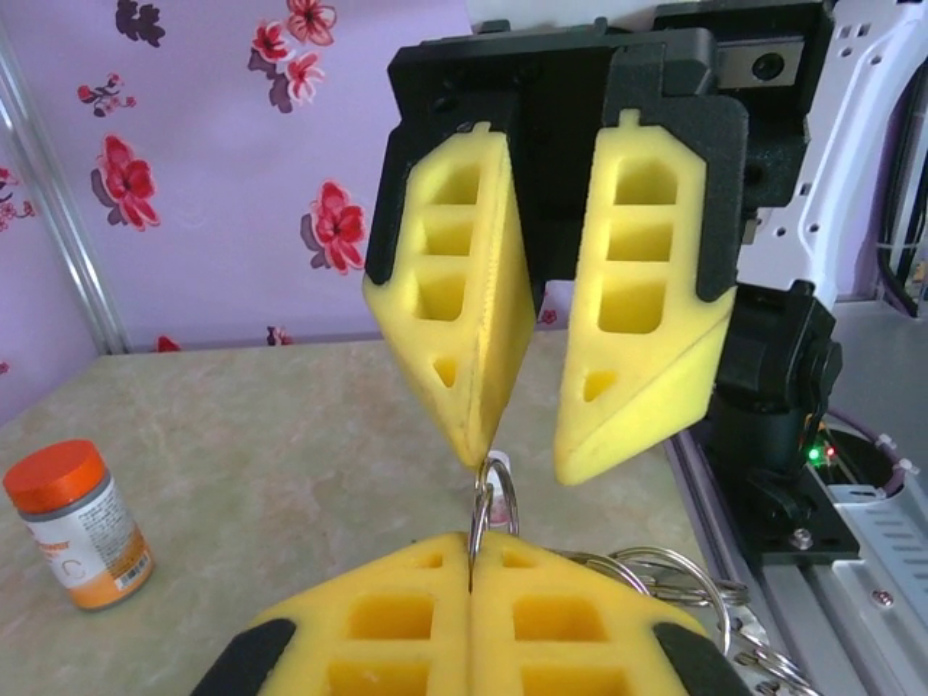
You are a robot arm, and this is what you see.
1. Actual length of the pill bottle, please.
114 mm.
